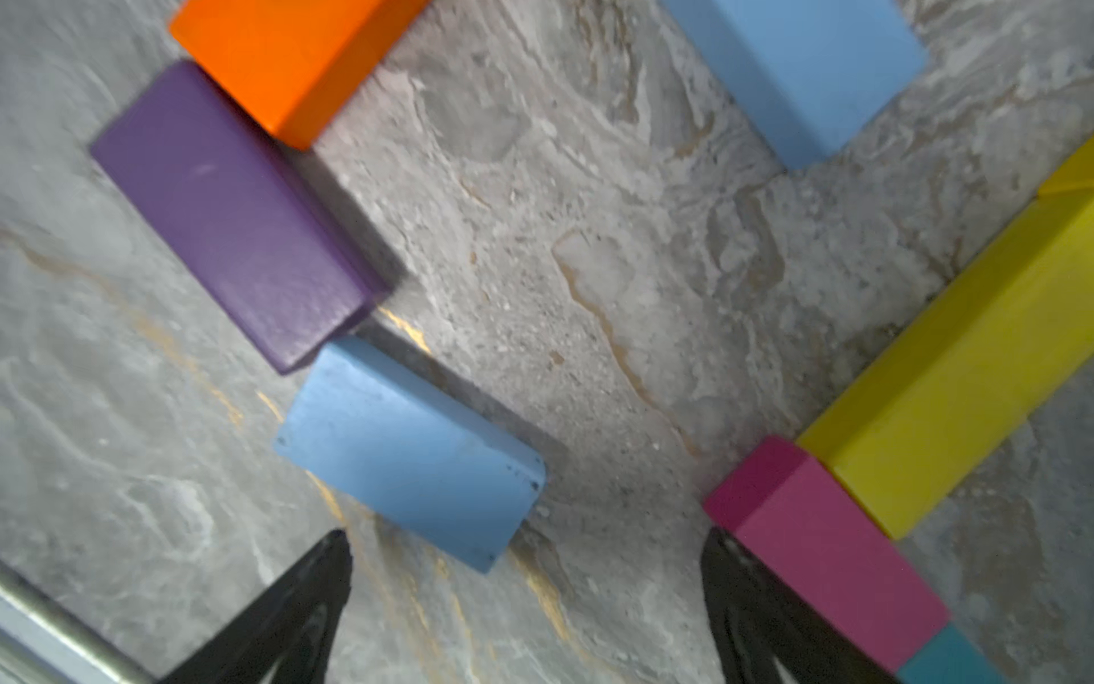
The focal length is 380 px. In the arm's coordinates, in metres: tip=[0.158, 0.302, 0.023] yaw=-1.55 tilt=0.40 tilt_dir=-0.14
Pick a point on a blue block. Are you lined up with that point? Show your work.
Blue block: pixel (385, 438)
Where the gripper would land: (528, 519)
Gap right in the picture ≈ -0.035 m
Gap up in the picture ≈ 0.028 m
Picture right, in the arm's axes = (cos(yaw), sin(yaw)) = (cos(-1.55), sin(-1.55)) = (0.021, -1.000)
Picture up, in the arm's axes = (-sin(yaw), cos(yaw)) = (1.000, 0.021)
Move = gap right * picture right + gap up * picture up = -0.035 * (0.021, -1.000) + 0.028 * (1.000, 0.021) = (0.027, 0.036) m
Target = tip + move = (0.158, 0.302) + (0.027, 0.036) = (0.185, 0.338) m
Distance to move = sqrt(0.027^2 + 0.036^2) = 0.045 m
Lined up (within 0.02 m)? 0.045 >= 0.02, so no
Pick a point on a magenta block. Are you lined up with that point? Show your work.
Magenta block: pixel (784, 507)
Where the gripper would land: (528, 519)
Gap right in the picture ≈ 0.063 m
Gap up in the picture ≈ 0.011 m
Picture right, in the arm's axes = (cos(yaw), sin(yaw)) = (cos(-1.55), sin(-1.55)) = (0.021, -1.000)
Picture up, in the arm's axes = (-sin(yaw), cos(yaw)) = (1.000, 0.021)
Move = gap right * picture right + gap up * picture up = 0.063 * (0.021, -1.000) + 0.011 * (1.000, 0.021) = (0.012, -0.063) m
Target = tip + move = (0.158, 0.302) + (0.012, -0.063) = (0.170, 0.239) m
Distance to move = sqrt(0.012^2 + (-0.063)^2) = 0.064 m
Lined up (within 0.02 m)? 0.064 >= 0.02, so no
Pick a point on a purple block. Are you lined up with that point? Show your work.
Purple block: pixel (195, 165)
Where the gripper would land: (528, 519)
Gap right in the picture ≈ -0.073 m
Gap up in the picture ≈ 0.085 m
Picture right, in the arm's axes = (cos(yaw), sin(yaw)) = (cos(-1.55), sin(-1.55)) = (0.021, -1.000)
Picture up, in the arm's axes = (-sin(yaw), cos(yaw)) = (1.000, 0.021)
Move = gap right * picture right + gap up * picture up = -0.073 * (0.021, -1.000) + 0.085 * (1.000, 0.021) = (0.083, 0.075) m
Target = tip + move = (0.158, 0.302) + (0.083, 0.075) = (0.241, 0.377) m
Distance to move = sqrt(0.083^2 + 0.075^2) = 0.112 m
Lined up (within 0.02 m)? 0.112 >= 0.02, so no
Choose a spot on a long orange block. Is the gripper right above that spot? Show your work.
Long orange block: pixel (290, 55)
Where the gripper would land: (528, 519)
Gap right in the picture ≈ -0.053 m
Gap up in the picture ≈ 0.106 m
Picture right, in the arm's axes = (cos(yaw), sin(yaw)) = (cos(-1.55), sin(-1.55)) = (0.021, -1.000)
Picture up, in the arm's axes = (-sin(yaw), cos(yaw)) = (1.000, 0.021)
Move = gap right * picture right + gap up * picture up = -0.053 * (0.021, -1.000) + 0.106 * (1.000, 0.021) = (0.105, 0.055) m
Target = tip + move = (0.158, 0.302) + (0.105, 0.055) = (0.263, 0.357) m
Distance to move = sqrt(0.105^2 + 0.055^2) = 0.119 m
Lined up (within 0.02 m)? 0.119 >= 0.02, so no
